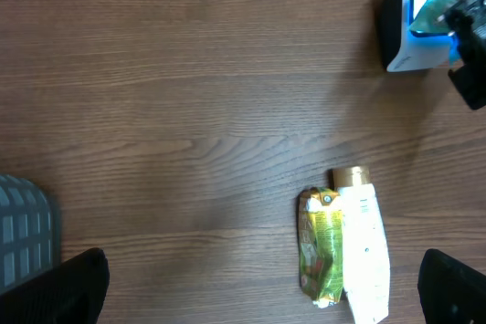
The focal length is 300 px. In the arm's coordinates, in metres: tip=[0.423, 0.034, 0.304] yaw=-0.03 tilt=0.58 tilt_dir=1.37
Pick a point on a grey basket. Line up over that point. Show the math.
Grey basket: pixel (13, 227)
Going straight down, the gripper lands at: (232, 210)
Gap right in the picture ≈ -0.211 m
Gap up in the picture ≈ -0.011 m
Picture right, in the arm's axes = (cos(yaw), sin(yaw)) = (cos(-0.03), sin(-0.03)) = (1.000, -0.030)
Picture up, in the arm's axes = (-sin(yaw), cos(yaw)) = (0.030, 1.000)
Move = gap right × picture right + gap up × picture up = -0.211 × (1.000, -0.030) + (-0.011) × (0.030, 1.000) = (-0.211, -0.005) m
Target = tip + move = (0.423, 0.034) + (-0.211, -0.005) = (0.212, 0.029) m
Distance to move = √((-0.211)² + (-0.005)²) = 0.211 m
Lined up before the move (within 0.02 m)? 0.211 ≥ 0.02, so no
